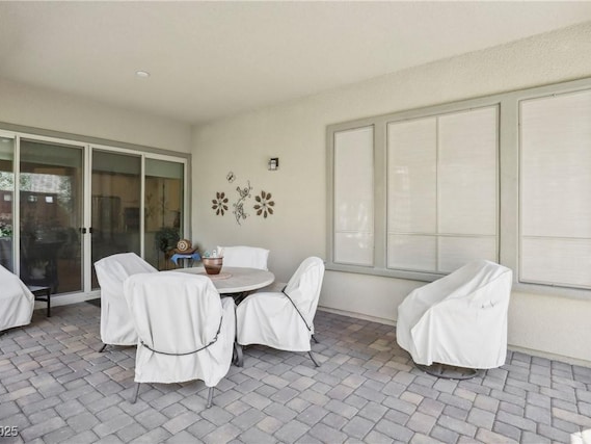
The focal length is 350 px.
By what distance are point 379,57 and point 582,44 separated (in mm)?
1697

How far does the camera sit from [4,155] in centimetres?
432

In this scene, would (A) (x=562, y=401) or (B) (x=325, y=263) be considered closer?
(A) (x=562, y=401)

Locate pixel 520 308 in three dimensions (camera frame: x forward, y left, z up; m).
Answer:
(3.29, -2.11, -0.81)

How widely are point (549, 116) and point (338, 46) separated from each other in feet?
6.62

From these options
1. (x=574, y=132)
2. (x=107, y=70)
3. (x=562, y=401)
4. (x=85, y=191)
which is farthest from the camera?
(x=85, y=191)

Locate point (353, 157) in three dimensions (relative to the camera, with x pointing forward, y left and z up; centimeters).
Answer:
(436, -72, 80)

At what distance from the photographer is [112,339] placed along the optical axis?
10.2 ft

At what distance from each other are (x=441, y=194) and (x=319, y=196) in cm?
156

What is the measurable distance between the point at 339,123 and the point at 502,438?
11.6 feet

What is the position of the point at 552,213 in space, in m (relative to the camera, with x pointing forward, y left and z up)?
(3.14, -2.28, 0.07)

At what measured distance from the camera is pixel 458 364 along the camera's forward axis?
271 cm

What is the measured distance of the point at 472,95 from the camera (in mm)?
3529

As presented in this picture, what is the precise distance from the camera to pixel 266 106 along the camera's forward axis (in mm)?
5187

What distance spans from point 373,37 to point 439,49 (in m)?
0.74

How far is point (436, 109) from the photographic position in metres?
3.71

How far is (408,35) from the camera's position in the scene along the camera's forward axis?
125 inches

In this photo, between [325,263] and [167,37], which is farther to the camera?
[325,263]

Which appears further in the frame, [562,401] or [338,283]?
[338,283]

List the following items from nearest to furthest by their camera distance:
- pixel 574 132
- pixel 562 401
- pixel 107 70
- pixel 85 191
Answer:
1. pixel 562 401
2. pixel 574 132
3. pixel 107 70
4. pixel 85 191

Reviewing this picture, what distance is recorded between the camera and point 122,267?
3.33 m

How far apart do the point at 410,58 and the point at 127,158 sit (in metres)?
4.34

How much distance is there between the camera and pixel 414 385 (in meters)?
2.64
